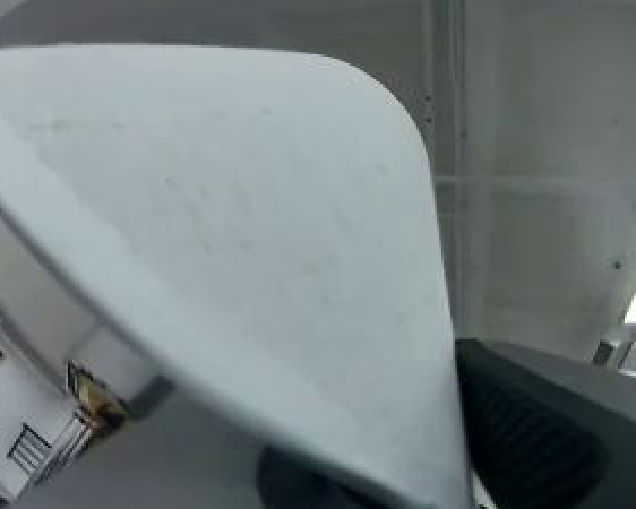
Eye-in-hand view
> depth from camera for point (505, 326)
119.3 inches
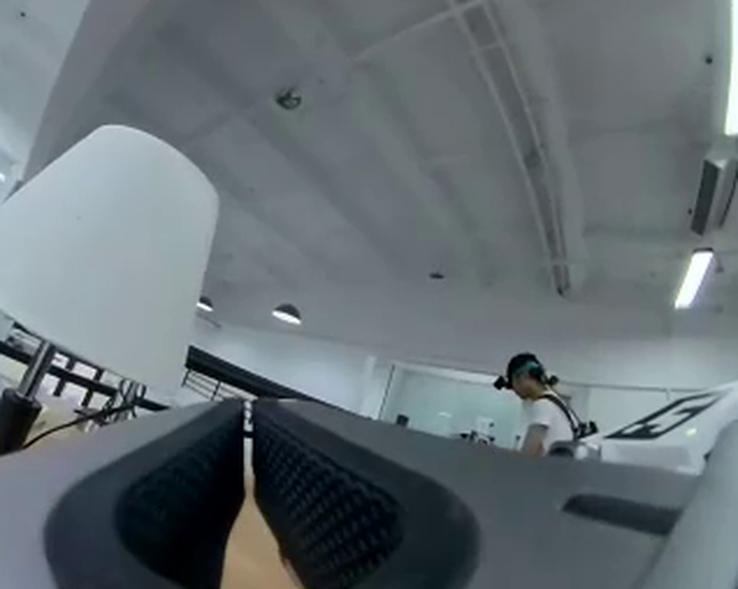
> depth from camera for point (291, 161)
152.3 inches
